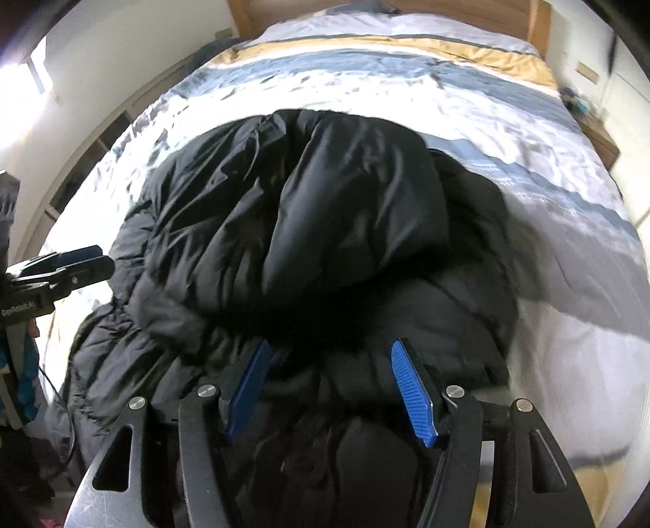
- point 179,260 depth from viewpoint: 6.2 inches
- depth at point 386,217: 6.3 inches
- point 139,298 or point 292,103 in front: point 139,298
- far object point 290,319 vs point 256,353: point 290,319
- real distance point 139,298 to point 256,353: 6.9 inches
